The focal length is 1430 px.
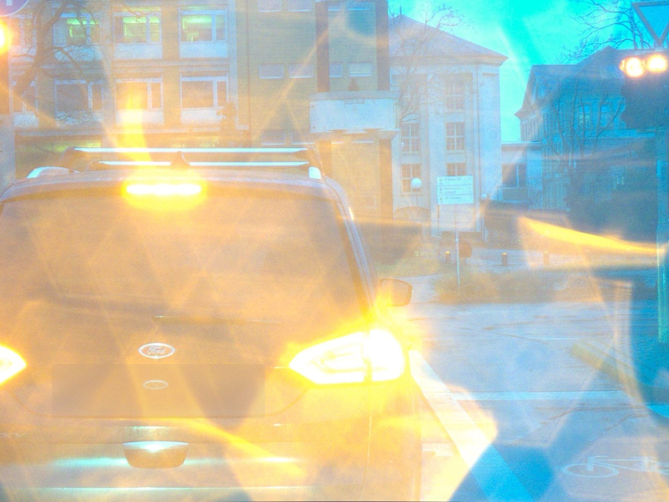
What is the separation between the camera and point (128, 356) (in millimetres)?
4724

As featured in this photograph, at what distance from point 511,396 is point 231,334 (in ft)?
26.7

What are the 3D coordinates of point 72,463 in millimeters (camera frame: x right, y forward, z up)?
(-853, 4669, -688)

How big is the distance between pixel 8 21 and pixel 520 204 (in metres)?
4.78

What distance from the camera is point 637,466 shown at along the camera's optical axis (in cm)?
1238

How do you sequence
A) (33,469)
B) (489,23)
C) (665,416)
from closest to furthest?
(33,469), (665,416), (489,23)

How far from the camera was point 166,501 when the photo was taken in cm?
465

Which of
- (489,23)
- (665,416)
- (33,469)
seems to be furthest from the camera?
(489,23)

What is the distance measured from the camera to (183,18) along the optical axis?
12.9 meters

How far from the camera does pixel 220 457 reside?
4695 millimetres

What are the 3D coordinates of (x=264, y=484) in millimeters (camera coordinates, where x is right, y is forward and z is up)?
(-231, 4719, -763)

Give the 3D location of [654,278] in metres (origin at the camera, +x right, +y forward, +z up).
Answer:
(2.79, 12.47, -0.24)

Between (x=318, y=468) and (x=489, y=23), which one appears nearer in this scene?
(x=318, y=468)

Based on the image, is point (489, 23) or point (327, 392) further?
point (489, 23)

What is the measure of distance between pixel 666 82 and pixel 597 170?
96 cm

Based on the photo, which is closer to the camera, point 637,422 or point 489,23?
point 637,422

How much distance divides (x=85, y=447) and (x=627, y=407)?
8471 mm

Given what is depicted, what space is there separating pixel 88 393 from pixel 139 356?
0.21 meters

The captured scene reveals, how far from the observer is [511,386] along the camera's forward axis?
12603 mm

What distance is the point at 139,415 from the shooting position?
184 inches

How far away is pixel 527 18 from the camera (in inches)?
617

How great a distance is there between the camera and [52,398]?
469 cm

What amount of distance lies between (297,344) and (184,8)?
338 inches
